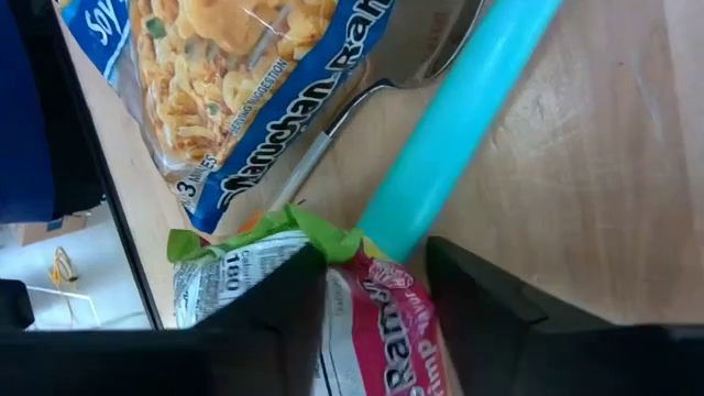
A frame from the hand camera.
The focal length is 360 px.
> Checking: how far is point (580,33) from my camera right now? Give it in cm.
about 7.9 centimeters
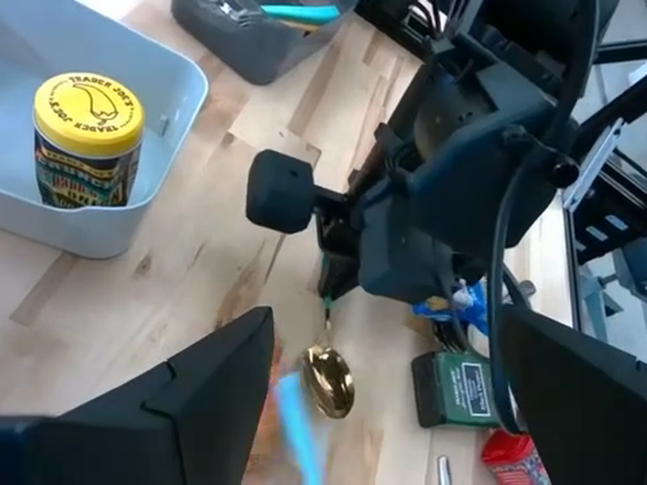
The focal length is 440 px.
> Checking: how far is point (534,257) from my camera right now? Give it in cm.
about 53.6 centimeters
